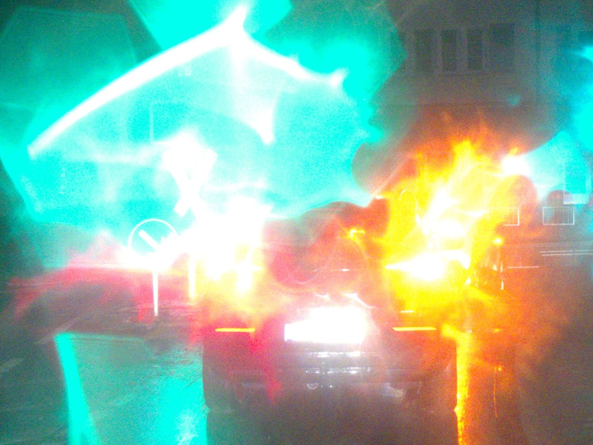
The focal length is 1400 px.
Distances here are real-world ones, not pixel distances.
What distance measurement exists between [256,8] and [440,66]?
5796mm

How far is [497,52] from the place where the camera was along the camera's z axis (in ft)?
133

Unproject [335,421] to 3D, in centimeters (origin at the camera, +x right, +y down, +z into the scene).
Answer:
(26, 129, 915)

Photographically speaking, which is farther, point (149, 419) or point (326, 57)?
point (326, 57)

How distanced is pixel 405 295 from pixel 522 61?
105 feet

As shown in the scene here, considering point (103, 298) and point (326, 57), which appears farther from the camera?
point (326, 57)

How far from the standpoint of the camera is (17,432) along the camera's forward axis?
8979mm

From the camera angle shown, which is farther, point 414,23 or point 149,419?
point 414,23

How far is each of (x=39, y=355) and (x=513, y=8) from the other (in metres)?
29.4

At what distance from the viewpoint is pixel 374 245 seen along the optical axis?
9179mm

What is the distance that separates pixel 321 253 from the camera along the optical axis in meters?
9.16

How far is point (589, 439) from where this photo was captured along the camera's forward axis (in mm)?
8227

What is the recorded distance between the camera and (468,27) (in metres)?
40.8

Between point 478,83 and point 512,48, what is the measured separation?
140 centimetres

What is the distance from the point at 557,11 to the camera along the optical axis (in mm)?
40408

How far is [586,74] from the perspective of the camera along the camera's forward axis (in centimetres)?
4032

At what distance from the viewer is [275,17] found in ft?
137

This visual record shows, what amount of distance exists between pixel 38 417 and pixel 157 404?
0.96 m

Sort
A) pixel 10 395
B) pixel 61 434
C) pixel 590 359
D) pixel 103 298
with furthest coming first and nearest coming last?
1. pixel 103 298
2. pixel 590 359
3. pixel 10 395
4. pixel 61 434

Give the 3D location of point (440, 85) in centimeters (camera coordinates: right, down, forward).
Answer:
(421, -398, 4084)

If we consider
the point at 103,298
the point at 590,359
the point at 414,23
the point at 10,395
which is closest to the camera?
the point at 10,395

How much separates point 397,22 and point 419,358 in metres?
32.8

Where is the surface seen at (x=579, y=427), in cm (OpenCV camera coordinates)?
(177, 127, 874)
